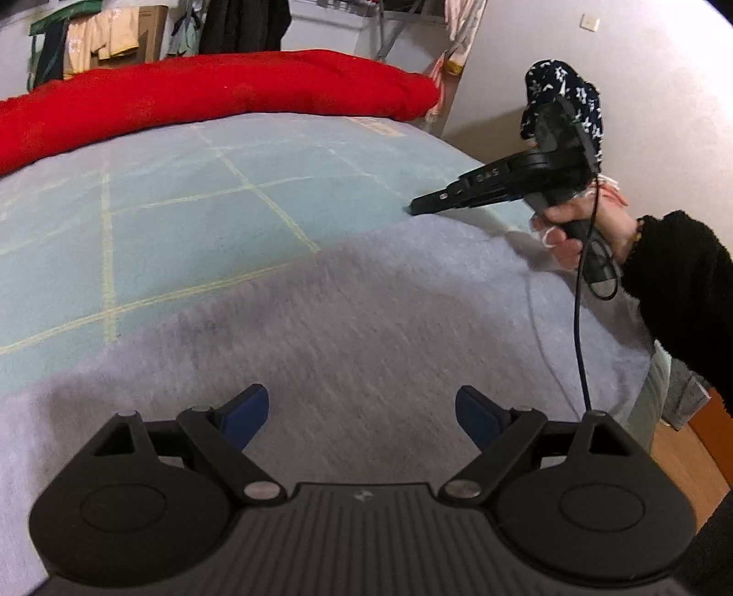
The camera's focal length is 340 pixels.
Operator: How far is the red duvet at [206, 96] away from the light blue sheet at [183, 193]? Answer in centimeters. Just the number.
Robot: 34.6
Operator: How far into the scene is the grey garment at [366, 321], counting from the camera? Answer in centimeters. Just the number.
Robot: 20.7
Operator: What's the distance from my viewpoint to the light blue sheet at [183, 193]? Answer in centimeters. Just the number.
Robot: 29.6
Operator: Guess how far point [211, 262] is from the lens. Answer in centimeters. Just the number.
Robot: 22.5
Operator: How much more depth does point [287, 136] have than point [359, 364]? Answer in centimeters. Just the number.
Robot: 31.0
